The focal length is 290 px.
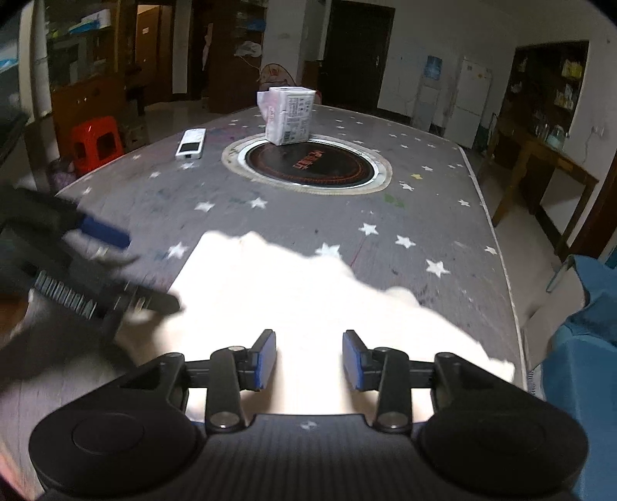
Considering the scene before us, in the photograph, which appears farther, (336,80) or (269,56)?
(336,80)

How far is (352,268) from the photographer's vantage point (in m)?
0.28

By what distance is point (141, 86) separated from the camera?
307.4 centimetres

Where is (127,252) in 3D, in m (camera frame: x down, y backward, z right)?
(-0.015, -0.261, -0.192)

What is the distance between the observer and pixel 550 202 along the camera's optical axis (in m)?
1.98

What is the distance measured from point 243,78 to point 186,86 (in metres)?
1.15

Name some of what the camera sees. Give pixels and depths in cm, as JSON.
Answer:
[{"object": "red stool", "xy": [96, 143], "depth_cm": 143.2}, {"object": "white garment", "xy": [289, 293], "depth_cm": 21.8}]

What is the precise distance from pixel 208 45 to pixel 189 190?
12.974ft

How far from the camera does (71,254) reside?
117 mm

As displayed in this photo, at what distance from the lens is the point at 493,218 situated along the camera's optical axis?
1.87 m

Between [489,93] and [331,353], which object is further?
[489,93]

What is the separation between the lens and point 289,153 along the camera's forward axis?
20.47 inches

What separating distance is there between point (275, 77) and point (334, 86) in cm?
109.3

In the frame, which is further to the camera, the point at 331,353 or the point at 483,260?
the point at 483,260

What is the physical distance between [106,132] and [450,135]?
429.6 cm

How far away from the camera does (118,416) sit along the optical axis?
0.156 ft

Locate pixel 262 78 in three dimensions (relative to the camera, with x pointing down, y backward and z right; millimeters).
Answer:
(-2785, -3544, -685)

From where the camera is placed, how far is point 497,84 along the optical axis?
9.958ft
